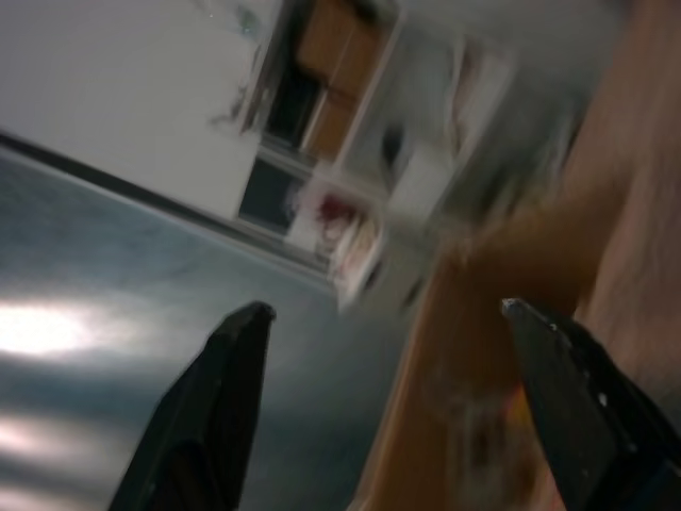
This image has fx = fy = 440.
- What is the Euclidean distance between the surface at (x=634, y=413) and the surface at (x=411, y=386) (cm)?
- Looks like 33.5 cm.
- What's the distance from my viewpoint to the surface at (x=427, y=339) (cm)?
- The depth is 40.5 cm.
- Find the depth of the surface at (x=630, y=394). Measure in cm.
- 7.1 cm from the camera.
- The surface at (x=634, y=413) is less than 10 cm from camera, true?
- yes
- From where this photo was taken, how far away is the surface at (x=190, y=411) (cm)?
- 6.9 cm or so.
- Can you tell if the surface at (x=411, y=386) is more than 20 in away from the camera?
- no
